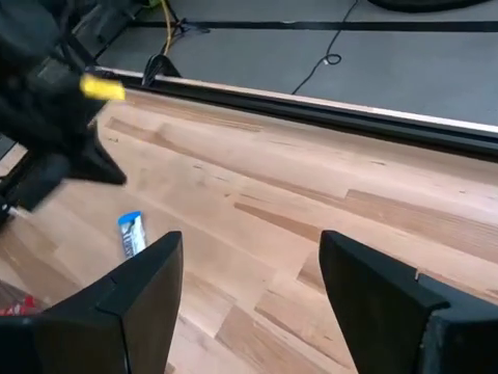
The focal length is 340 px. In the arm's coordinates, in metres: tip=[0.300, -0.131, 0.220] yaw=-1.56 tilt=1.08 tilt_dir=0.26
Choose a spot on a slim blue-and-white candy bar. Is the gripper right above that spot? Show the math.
Slim blue-and-white candy bar: at (131, 228)
Where the gripper would land: (356, 364)
Error right in the image ≈ -0.249 m
Error up in the image ≈ 0.182 m
Image right, in the arm's axes = (cos(yaw), sin(yaw)) = (cos(-1.56), sin(-1.56)) = (0.011, -1.000)
Image up, in the arm's axes = (-sin(yaw), cos(yaw)) = (1.000, 0.011)
Move = error right × image right + error up × image up = -0.249 × (0.011, -1.000) + 0.182 × (1.000, 0.011) = (0.179, 0.251) m
Target = tip + move = (0.300, -0.131) + (0.179, 0.251) = (0.479, 0.120) m
Distance to move = √(0.179² + 0.251²) = 0.308 m
Lined up (within 0.02 m)? 0.308 ≥ 0.02, so no
